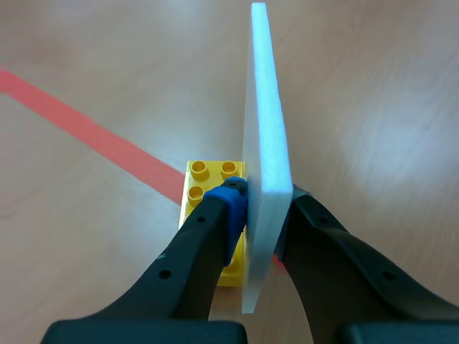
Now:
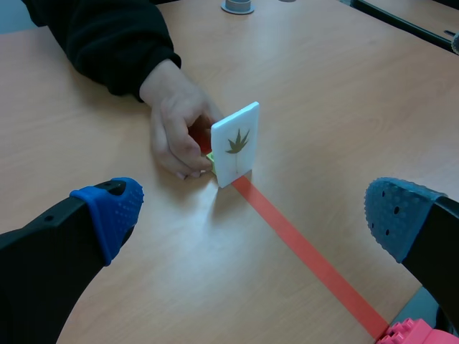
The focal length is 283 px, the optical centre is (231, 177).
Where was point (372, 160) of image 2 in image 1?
[364, 95]
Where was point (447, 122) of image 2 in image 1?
[440, 17]
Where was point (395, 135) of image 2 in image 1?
[380, 51]
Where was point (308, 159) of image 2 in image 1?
hidden
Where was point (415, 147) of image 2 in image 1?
[413, 59]
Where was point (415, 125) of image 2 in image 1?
[401, 32]
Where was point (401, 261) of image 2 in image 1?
on the gripper
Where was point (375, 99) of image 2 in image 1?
[337, 15]
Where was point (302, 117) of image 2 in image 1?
[246, 63]
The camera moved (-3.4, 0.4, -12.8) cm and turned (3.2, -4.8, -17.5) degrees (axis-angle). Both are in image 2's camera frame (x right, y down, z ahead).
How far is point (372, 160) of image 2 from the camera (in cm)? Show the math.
Match in image 1: (364, 95)
Lens distortion: small
Corrected for the turn = (364, 95) rotated by (-3.2, 4.8, 17.5) degrees = (409, 157)
Disparity in x = 409 − 372 = 37 px
Pixels from centre = 409 − 231 = 178 px
Depth = (focal length × move right − pixels from centre × move ahead) / disparity = (283 × (-3.4) − 178 × (-12.8)) / 37 = (-962.2 − (-2278.4)) / 37 = 1316.2 / 37 = 35.6 cm
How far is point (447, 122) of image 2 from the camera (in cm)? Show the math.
Match in image 1: (440, 17)
Lens distortion: small
Corrected for the turn = (440, 17) rotated by (-3.2, 4.8, 17.5) degrees = (512, 102)
Disparity in x = 512 − 447 = 65 px
Pixels from centre = 512 − 231 = 281 px
Depth = (focal length × move right − pixels from centre × move ahead) / disparity = (283 × (-3.4) − 281 × (-12.8)) / 65 = (-962.2 − (-3596.8)) / 65 = 2634.6 / 65 = 40.5 cm
